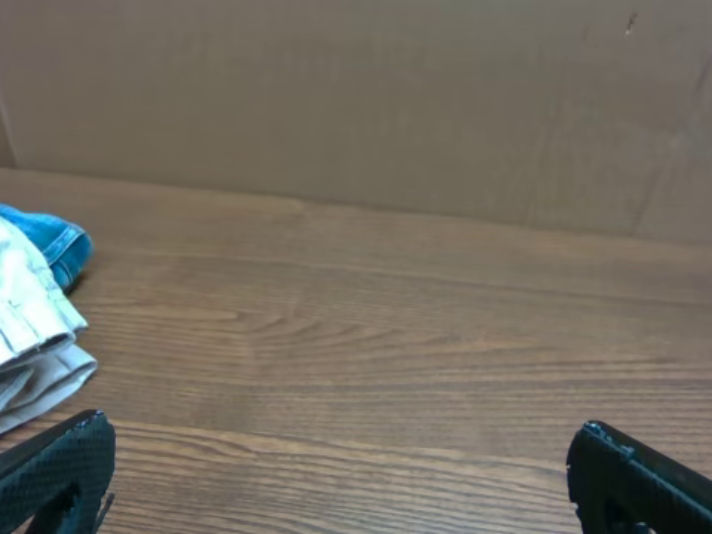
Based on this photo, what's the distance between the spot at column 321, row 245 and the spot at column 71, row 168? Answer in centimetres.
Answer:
36.1
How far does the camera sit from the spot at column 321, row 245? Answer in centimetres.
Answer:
51.9
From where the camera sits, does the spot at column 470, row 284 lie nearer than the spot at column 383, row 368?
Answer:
Nope.
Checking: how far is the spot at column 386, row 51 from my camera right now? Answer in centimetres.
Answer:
53.0
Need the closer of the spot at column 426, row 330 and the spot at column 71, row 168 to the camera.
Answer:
spot at column 426, row 330
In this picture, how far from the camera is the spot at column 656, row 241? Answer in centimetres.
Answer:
62.7
